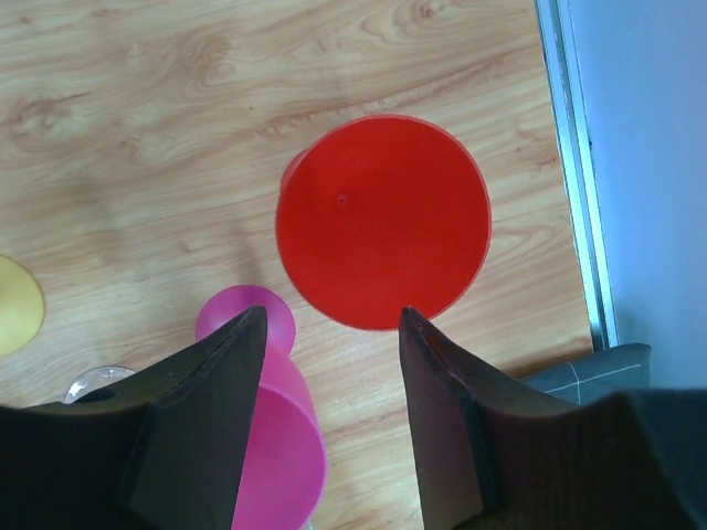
<question>Range to the surface at <130, 289> (millimetres)? No need to be exact. Write numbers in words.</question>
<answer>three hundred eight millimetres</answer>
<question>So which is further, the surface at <447, 39> or the surface at <394, 412>?</question>
<answer>the surface at <394, 412></answer>
<question>When you look at this picture and think about how far things are from the camera, which would you say is nearer, the surface at <259, 329> or the surface at <189, 119>?</question>
<answer>the surface at <259, 329></answer>
<question>Depth to the surface at <102, 368>, please. Give it in millimetres. No need to be exact. Write numbers in words.</question>
<answer>three hundred fifteen millimetres</answer>
<question>How far is the surface at <117, 366> from me, looking through this camera (millimetres)? No need to be exact. Write numbers in words.</question>
<answer>three hundred seventeen millimetres</answer>
